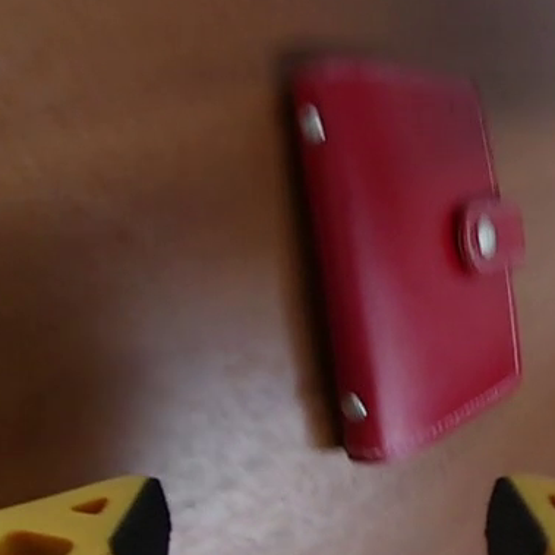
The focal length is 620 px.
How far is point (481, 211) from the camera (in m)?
0.180
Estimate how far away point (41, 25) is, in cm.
12.2
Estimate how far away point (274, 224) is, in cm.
15.4
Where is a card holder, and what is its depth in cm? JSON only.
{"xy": [409, 267], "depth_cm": 16.3}
